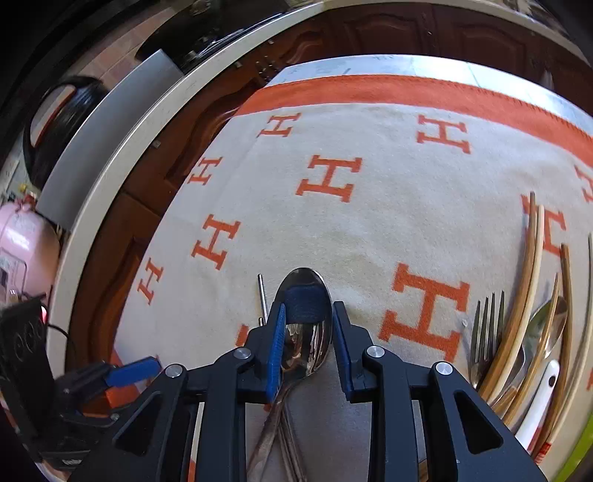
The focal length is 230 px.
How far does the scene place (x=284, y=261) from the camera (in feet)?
0.51

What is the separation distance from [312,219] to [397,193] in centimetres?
6.3

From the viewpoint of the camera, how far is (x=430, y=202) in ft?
0.43

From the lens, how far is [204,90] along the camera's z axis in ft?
1.00

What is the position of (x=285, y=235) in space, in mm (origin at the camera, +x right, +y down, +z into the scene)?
(-15, -14, 164)

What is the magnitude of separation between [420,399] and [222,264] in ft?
0.54

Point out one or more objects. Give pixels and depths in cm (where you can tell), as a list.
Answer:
- white ceramic spoon (537,400)
- fork (486,333): 9.0 cm
- orange-and-cream H-patterned cloth (371,222): 14.3 cm
- steel spoon (306,333): 11.5 cm

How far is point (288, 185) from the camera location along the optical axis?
18.3 cm

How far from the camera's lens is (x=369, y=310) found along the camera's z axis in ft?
0.40

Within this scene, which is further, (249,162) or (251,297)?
(249,162)

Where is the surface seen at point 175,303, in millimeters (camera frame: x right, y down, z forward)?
(-123, 45, 184)

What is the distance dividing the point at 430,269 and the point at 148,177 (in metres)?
0.40

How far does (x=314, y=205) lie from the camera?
0.540ft

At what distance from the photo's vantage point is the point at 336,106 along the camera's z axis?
0.21 m

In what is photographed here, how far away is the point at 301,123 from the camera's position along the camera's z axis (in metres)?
0.22

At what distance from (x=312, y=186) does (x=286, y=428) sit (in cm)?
17.2

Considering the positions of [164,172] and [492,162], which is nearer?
[492,162]

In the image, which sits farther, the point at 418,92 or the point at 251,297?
the point at 418,92
